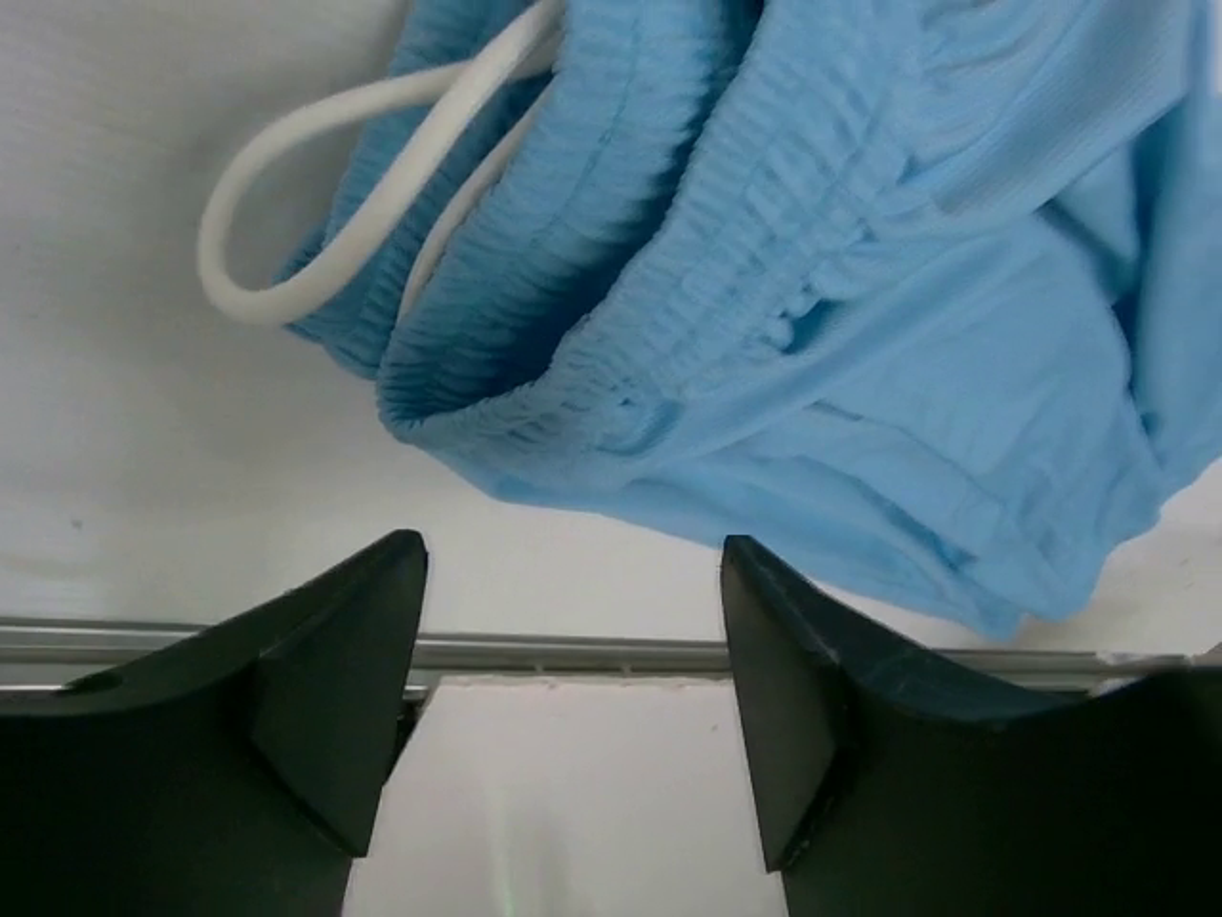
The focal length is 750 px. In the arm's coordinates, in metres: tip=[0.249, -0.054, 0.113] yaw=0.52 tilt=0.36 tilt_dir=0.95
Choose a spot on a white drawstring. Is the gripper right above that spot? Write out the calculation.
White drawstring: at (478, 85)
Where the gripper would land: (471, 304)
Offset right in the image ~ 0.001 m
Offset up in the image ~ 0.072 m
Image right, in the arm's axes = (cos(yaw), sin(yaw)) = (cos(0.52), sin(0.52)) = (0.868, 0.497)
Image up, in the arm's axes = (-sin(yaw), cos(yaw)) = (-0.497, 0.868)
Move = offset right * image right + offset up * image up = 0.001 * (0.868, 0.497) + 0.072 * (-0.497, 0.868) = (-0.035, 0.063) m
New position = tip + move = (0.249, -0.054) + (-0.035, 0.063) = (0.214, 0.009) m
Length of the move = sqrt((-0.035)**2 + 0.063**2) = 0.072 m
Lined up (within 0.02 m)? 0.072 >= 0.02, so no
